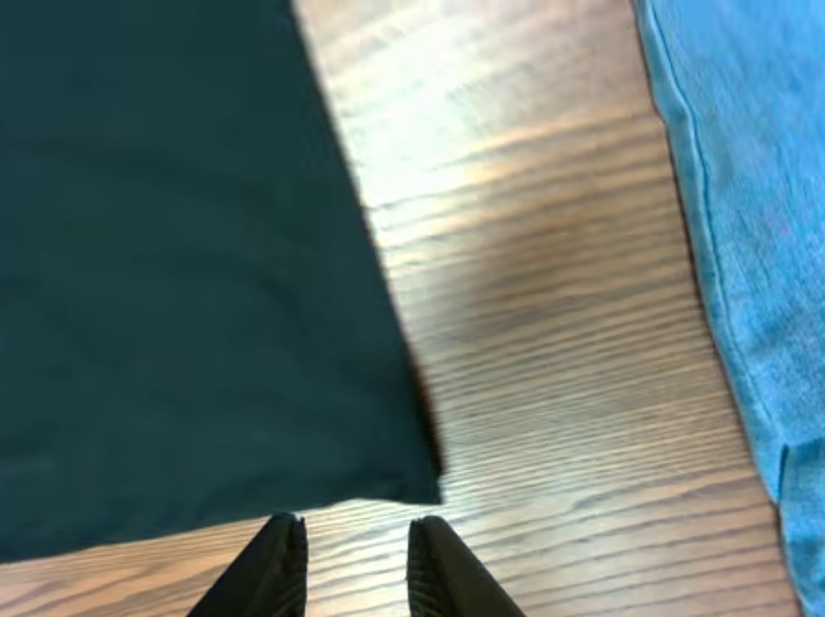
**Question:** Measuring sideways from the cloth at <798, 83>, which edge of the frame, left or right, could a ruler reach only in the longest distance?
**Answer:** Left

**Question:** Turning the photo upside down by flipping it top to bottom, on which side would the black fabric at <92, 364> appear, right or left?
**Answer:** Left

